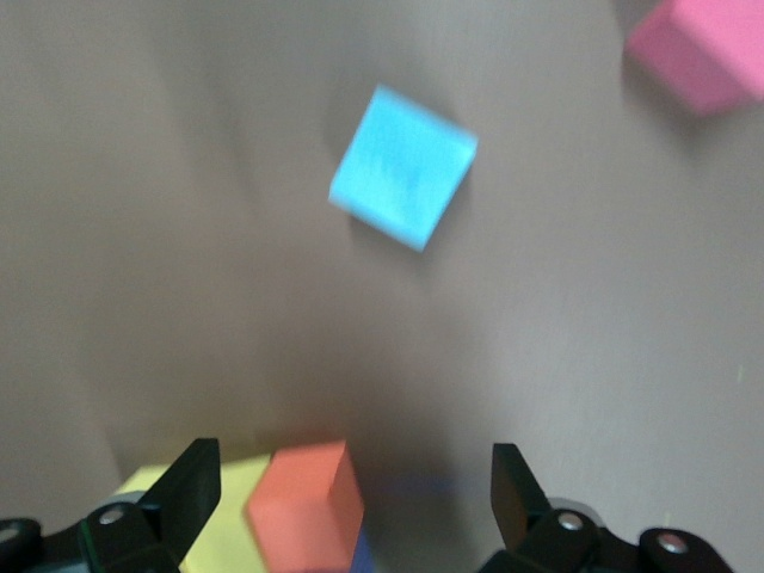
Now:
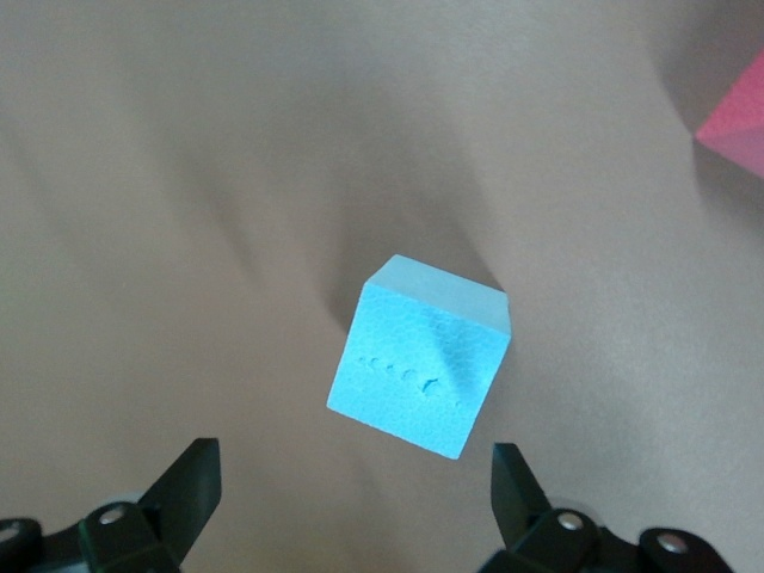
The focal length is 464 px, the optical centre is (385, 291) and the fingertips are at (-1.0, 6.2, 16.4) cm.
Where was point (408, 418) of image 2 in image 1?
[392, 200]
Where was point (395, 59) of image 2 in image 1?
out of view
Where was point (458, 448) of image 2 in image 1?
[426, 231]
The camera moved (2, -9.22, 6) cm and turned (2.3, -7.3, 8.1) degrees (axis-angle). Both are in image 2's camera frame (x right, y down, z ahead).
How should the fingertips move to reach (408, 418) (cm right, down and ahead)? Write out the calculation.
Match in image 1: (392, 200)
Lens distortion: small
Without the rotation = (392, 200) rotated by (-2.3, 7.3, -8.1) degrees = (439, 214)
Parallax in y = 214 − 418 = -204 px
Pixels from centre = 214 − 291 = -77 px
Depth = (focal length × move down − pixels from centre × move ahead) ÷ parallax = (464 × (-9.22) − (-77) × 6) ÷ (-204) = (-4278.08 − (-462)) ÷ (-204) = -3816.08 ÷ (-204) = 18.7 cm
Right of the camera = (x − centre x) × depth ÷ focal length = (408 − 385) × 18.7 ÷ 464 = 0.9 cm
Down from the camera = (y − centre y) × depth ÷ focal length = (418 − 291) × 18.7 ÷ 464 = 5.1 cm
From the fingertips = (right, down, depth) − fingertips = (0.9, 5.1, 18.7) − (-1.0, 6.2, 16.4) = (1.9, -1.1, 2.3) cm
Between the fingers? no
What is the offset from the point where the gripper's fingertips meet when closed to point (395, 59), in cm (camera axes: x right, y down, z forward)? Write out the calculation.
Match in image 1: out of view, so can't triangulate
Depth ≈ 21.4 cm
Right of the camera = (x − centre x) × depth ÷ focal length = (395 − 385) × 21.4 ÷ 464 = 0.5 cm
Down from the camera = (y − centre y) × depth ÷ focal length = (59 − 291) × 21.4 ÷ 464 = -10.7 cm
From the fingertips = (right, down, depth) − fingertips = (0.5, -10.7, 21.4) − (-1.0, 6.2, 16.4) = (1.5, -16.9, 5.0) cm
Between the fingers? no
